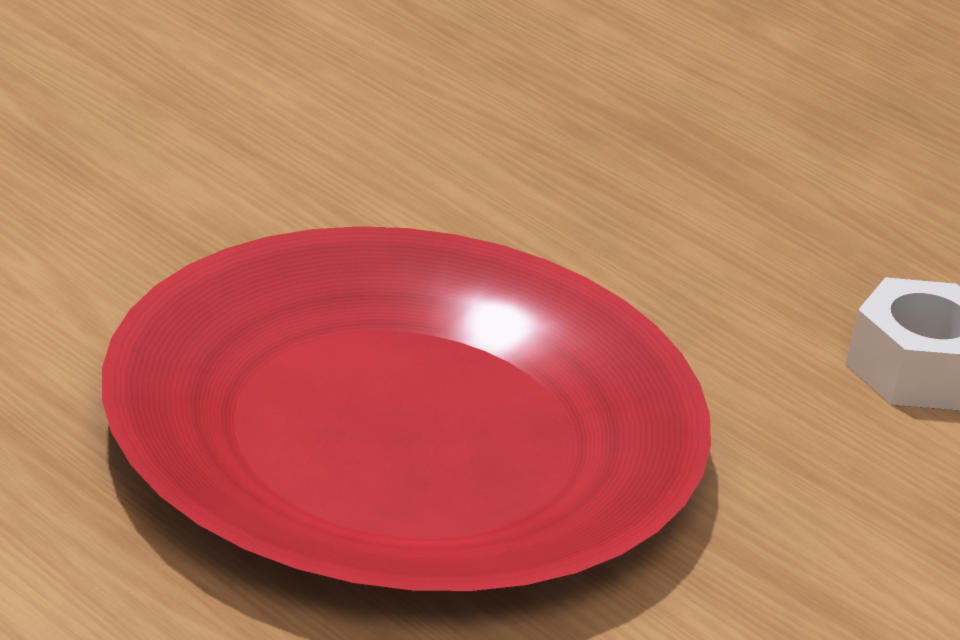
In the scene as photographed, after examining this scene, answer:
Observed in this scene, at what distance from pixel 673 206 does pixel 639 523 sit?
192mm

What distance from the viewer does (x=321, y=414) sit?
2.352 ft

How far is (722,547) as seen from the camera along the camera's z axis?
0.695 meters

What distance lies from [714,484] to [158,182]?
21.5 centimetres

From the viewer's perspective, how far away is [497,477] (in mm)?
702

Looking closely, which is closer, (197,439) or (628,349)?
(197,439)

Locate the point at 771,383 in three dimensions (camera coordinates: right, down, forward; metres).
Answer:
(0.087, 0.019, 0.763)

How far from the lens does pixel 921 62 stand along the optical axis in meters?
0.948

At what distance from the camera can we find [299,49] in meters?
0.900

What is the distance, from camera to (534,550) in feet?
2.179

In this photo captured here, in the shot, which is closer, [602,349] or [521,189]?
[602,349]

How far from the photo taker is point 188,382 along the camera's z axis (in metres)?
0.711

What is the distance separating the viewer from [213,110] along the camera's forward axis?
2.814ft

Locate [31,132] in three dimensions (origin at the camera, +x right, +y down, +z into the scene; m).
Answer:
(-0.146, -0.061, 0.832)

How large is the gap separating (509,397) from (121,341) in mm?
112

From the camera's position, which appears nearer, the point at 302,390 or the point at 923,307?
the point at 302,390

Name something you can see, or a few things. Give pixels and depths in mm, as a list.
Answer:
- plate (406,408): 724 mm

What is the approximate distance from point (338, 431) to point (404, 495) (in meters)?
0.032
